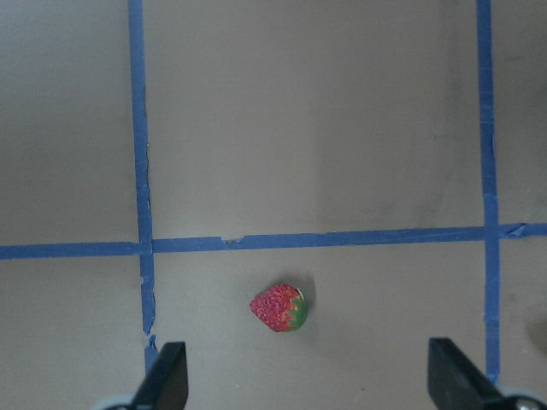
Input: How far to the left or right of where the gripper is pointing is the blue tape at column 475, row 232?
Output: 12.6 centimetres to the right.
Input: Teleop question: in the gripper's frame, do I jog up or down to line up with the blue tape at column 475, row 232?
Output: Up.
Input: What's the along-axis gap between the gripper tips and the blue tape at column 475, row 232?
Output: 11.9 centimetres.
